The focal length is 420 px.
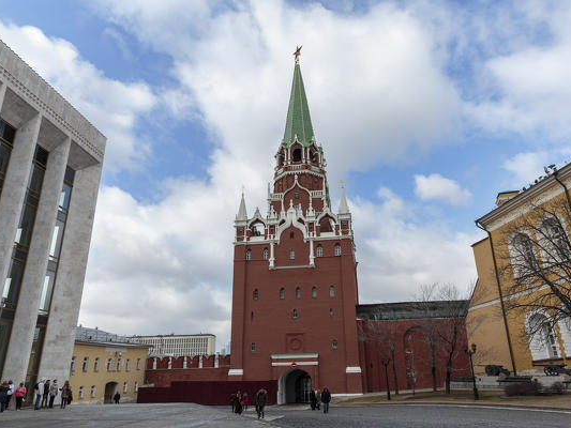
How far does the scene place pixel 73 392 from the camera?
118 ft

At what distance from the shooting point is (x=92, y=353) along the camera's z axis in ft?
128

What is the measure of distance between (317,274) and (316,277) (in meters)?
0.33

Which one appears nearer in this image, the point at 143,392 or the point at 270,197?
the point at 143,392

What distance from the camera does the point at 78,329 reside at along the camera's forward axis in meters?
50.5

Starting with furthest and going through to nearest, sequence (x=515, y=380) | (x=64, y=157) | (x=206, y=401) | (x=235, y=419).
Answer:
(x=206, y=401)
(x=64, y=157)
(x=515, y=380)
(x=235, y=419)

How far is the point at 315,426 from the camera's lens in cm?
1394

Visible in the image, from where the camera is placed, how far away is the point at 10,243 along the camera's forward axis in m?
20.9

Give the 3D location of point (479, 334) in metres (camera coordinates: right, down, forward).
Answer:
(13.86, 8.60, 29.63)

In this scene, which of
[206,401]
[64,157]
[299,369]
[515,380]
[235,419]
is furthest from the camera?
[299,369]

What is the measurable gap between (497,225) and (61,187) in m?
27.6

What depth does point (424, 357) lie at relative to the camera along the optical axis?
130ft

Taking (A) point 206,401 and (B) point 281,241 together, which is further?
(B) point 281,241

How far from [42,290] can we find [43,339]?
116 inches

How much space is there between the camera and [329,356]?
125 ft

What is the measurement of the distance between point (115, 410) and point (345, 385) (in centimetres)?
2271

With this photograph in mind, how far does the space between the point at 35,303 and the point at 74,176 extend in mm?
9229

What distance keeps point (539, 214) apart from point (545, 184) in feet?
16.9

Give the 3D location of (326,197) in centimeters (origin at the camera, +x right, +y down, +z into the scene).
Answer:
(498, -201, 5099)

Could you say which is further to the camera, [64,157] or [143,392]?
[143,392]

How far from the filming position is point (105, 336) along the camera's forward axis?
5075 centimetres

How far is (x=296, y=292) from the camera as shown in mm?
40830

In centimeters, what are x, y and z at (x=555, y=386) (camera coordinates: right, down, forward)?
(1262, 808, 1927)
